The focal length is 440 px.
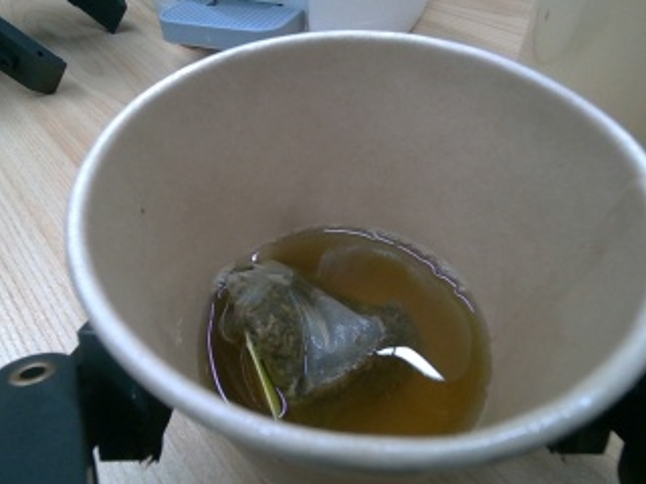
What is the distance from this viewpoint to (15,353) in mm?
124

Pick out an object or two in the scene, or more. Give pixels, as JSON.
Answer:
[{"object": "tan paper cup", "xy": [376, 251]}, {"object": "pyramid-shaped tea bag", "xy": [305, 333]}]

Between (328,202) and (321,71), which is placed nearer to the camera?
(321,71)

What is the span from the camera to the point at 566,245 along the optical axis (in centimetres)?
8.4

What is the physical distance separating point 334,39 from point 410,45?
0.053ft

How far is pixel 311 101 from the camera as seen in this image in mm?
99

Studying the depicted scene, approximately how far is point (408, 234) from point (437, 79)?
0.149 ft

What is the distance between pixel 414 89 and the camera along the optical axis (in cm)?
9.7

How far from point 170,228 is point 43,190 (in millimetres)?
119

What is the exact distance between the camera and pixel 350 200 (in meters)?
0.125

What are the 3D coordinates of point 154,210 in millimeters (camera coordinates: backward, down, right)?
(-83, -6, -33)

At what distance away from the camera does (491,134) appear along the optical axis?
0.094 metres

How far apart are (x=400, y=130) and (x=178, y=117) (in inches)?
1.98

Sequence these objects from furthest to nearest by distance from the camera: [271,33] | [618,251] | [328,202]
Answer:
1. [271,33]
2. [328,202]
3. [618,251]

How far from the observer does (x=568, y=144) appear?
82 millimetres

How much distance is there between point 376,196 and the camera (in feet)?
0.399

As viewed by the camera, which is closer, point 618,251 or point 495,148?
point 618,251

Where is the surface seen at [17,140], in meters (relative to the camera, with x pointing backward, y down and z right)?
(-0.194, -0.047, -0.142)
